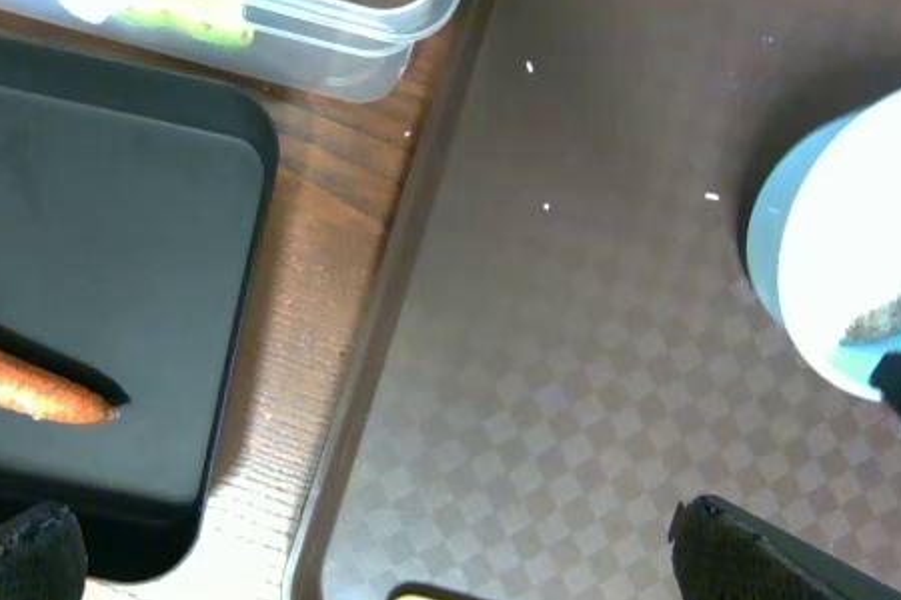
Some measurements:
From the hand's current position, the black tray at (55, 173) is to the left.
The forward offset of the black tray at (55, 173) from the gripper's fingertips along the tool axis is 20.1 centimetres.
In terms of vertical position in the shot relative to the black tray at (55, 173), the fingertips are further down.
